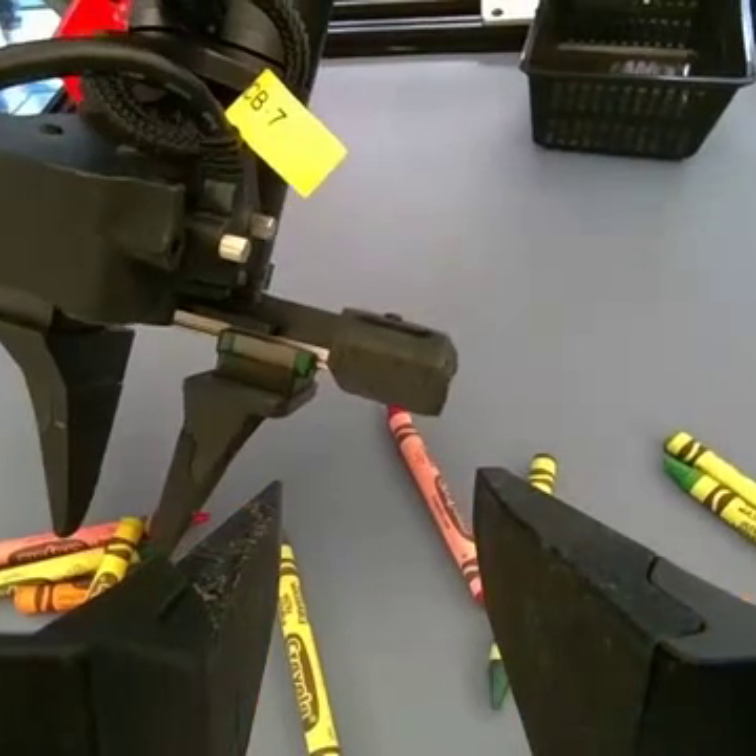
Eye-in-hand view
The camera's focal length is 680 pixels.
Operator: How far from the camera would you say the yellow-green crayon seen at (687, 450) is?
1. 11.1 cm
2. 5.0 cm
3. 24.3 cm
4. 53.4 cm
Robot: 3
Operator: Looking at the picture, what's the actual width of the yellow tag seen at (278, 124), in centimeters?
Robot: 1.6 cm.
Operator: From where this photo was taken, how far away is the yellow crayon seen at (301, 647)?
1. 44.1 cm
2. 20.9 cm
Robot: 2
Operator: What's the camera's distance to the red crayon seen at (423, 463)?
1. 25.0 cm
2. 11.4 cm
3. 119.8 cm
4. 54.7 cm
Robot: 1
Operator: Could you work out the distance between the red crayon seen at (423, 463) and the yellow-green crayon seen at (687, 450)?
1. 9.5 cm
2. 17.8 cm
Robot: 1
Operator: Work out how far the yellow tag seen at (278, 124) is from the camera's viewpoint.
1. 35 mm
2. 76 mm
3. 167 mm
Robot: 3
